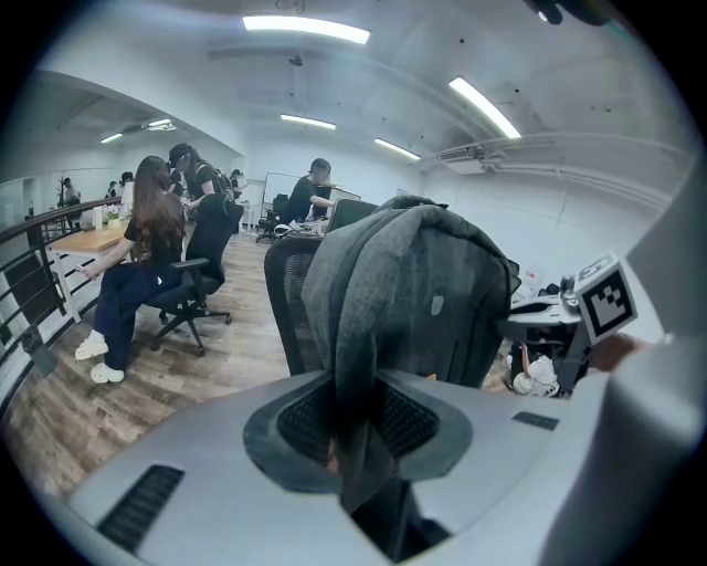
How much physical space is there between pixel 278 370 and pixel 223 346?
48.3cm

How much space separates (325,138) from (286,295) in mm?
5738

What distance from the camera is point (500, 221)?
9.079 ft

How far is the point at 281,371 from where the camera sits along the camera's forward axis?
3.371 ft

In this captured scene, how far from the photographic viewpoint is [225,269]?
6.823ft

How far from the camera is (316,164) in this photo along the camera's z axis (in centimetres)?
151.0

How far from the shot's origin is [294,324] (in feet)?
1.18

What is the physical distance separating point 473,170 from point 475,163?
1.332 feet

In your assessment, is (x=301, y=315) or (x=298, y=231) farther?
(x=298, y=231)

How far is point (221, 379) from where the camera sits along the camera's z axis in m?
0.81

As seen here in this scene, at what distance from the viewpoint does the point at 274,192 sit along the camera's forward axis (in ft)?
14.79

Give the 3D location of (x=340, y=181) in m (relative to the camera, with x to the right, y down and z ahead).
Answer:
(-0.369, -3.185, 4.656)

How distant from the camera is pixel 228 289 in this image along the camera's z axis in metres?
1.69

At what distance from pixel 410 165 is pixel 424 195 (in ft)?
3.67

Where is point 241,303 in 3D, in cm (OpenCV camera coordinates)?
(-115.5, 19.2, 153.9)

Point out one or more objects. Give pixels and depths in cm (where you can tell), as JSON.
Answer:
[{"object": "bag", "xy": [421, 287]}, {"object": "grey strap", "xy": [356, 365], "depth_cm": 9.3}]

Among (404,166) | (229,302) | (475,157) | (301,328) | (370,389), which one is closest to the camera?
(370,389)

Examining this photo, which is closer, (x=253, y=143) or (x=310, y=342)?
(x=310, y=342)
